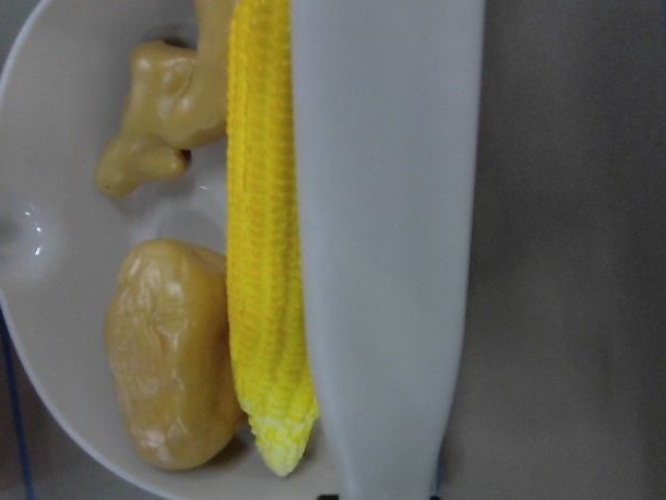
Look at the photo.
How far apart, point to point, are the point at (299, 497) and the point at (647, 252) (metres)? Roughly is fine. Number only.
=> 0.15
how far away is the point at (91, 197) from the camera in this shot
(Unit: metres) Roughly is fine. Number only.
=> 0.24
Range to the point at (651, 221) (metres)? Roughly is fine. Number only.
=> 0.15
